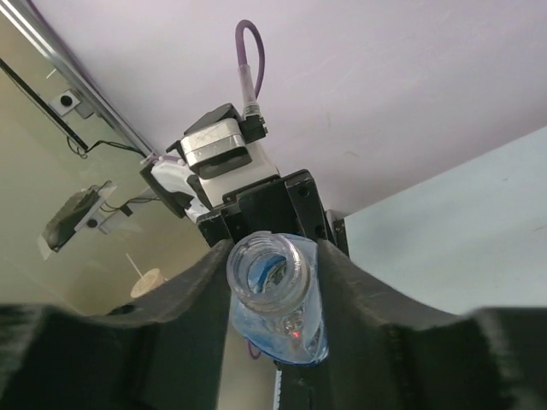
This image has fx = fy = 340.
Pixel [107, 70] is how far from the camera? Report lengths in mm. Digits only.
731
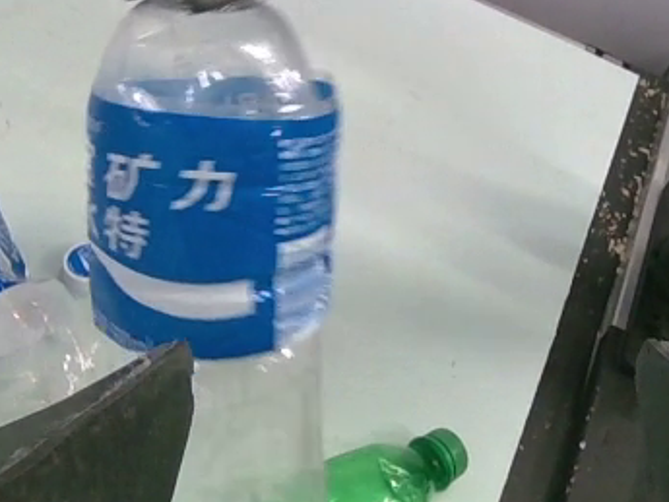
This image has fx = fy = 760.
Pixel [431, 33] is how far from the camera? Report lengths in mm. Digits only.
684
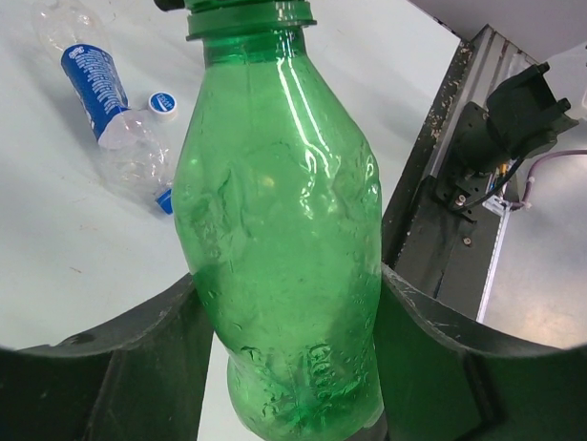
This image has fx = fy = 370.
Pixel [480, 282] is how far from the camera? Report lengths in mm. Digits only.
457
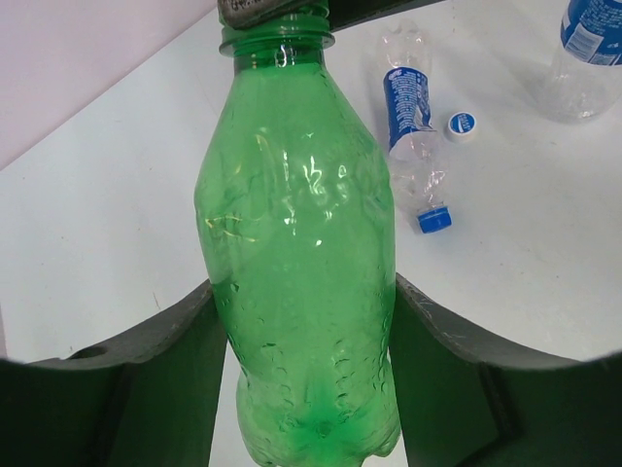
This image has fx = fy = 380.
Pixel [466, 219] is how far from the camera? Report lengths in mm. Digits only.
388
